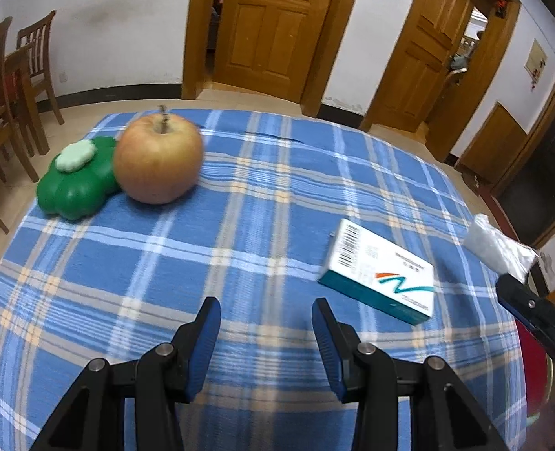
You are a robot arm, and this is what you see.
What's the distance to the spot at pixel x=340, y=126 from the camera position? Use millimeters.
299
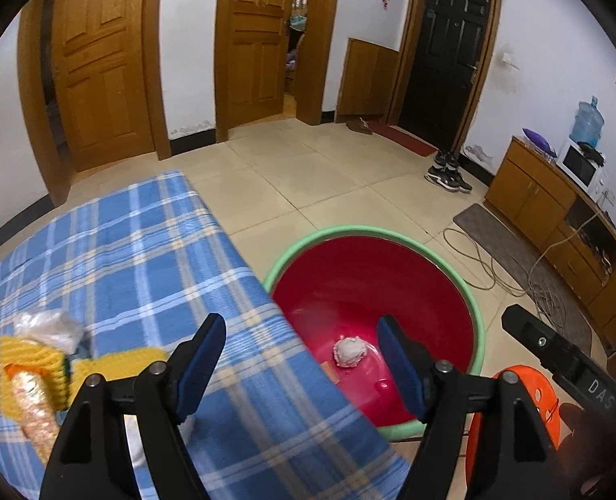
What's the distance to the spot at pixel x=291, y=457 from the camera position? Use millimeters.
123
